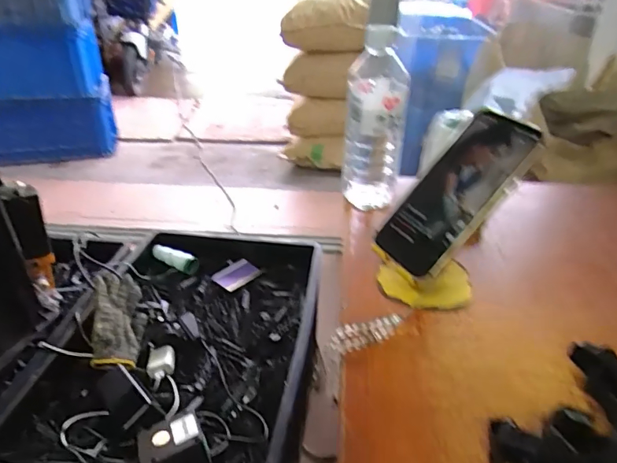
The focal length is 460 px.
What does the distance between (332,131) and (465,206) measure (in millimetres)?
1730

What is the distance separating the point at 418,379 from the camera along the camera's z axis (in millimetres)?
365

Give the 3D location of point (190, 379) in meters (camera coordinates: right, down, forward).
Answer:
(-0.204, 0.257, 0.790)

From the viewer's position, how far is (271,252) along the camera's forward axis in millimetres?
1051

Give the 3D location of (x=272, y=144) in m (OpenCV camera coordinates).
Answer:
(-0.191, -0.464, 2.437)

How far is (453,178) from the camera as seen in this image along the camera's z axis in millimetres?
426

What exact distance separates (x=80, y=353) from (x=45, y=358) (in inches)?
2.09

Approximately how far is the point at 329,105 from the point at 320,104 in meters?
0.04

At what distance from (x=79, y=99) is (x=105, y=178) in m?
0.40

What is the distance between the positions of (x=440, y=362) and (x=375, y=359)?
57mm

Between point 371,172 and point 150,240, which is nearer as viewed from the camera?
point 371,172

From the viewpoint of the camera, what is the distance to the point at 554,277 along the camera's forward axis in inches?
19.35

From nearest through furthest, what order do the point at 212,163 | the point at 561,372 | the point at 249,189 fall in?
1. the point at 561,372
2. the point at 249,189
3. the point at 212,163

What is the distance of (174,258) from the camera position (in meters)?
1.03

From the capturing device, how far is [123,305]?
0.87 meters

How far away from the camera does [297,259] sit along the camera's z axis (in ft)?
3.44

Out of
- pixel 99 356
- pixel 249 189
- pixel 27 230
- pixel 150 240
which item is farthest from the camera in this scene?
pixel 249 189

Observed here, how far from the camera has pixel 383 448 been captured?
0.31 meters

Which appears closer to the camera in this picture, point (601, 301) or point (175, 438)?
point (601, 301)

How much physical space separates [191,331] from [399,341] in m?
0.56

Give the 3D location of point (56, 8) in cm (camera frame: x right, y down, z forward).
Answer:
(-108.6, -96.1, 196.5)

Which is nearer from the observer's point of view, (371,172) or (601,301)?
(601,301)

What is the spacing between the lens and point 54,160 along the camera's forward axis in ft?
7.21
